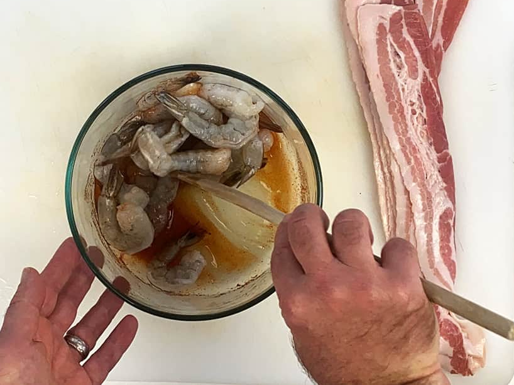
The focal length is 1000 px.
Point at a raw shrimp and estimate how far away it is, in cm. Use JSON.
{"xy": [210, 129], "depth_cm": 70.5}
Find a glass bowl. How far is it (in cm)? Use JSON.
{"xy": [131, 268], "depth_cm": 72.6}
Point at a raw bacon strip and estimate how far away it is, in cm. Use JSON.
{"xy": [418, 152], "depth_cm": 76.5}
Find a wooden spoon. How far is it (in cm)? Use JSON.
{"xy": [429, 287], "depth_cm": 58.4}
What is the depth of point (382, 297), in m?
0.59
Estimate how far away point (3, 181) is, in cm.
76.5
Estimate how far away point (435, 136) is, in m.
0.77
